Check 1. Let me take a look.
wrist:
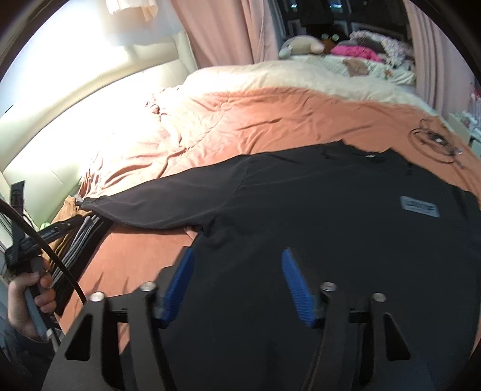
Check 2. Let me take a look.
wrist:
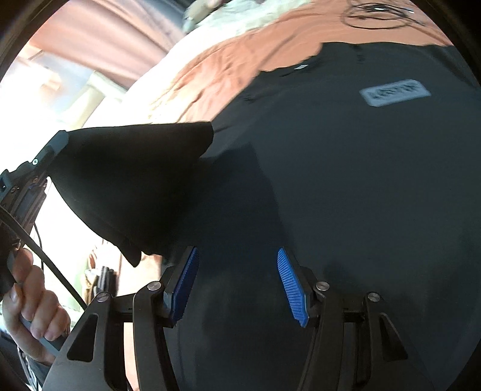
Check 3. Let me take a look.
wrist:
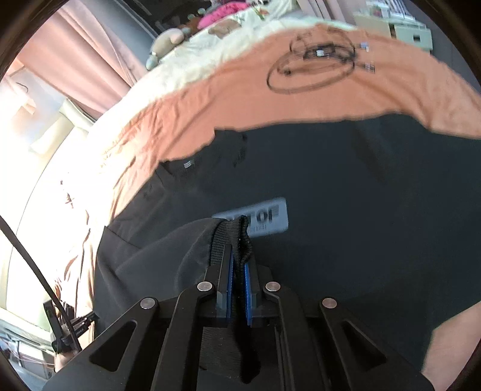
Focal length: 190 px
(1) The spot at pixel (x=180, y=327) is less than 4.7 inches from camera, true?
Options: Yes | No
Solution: Yes
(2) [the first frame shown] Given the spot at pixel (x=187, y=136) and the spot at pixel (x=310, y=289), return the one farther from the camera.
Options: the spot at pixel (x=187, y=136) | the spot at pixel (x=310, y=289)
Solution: the spot at pixel (x=187, y=136)
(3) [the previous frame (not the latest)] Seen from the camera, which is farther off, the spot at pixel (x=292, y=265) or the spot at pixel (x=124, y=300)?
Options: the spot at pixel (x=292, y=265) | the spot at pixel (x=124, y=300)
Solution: the spot at pixel (x=292, y=265)
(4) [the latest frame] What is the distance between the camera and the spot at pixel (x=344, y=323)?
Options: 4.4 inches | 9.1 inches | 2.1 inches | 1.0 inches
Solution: 2.1 inches
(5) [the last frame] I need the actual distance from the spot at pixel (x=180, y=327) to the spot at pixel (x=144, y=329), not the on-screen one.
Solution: 0.6 inches
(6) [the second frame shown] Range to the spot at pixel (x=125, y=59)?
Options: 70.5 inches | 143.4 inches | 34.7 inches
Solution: 34.7 inches
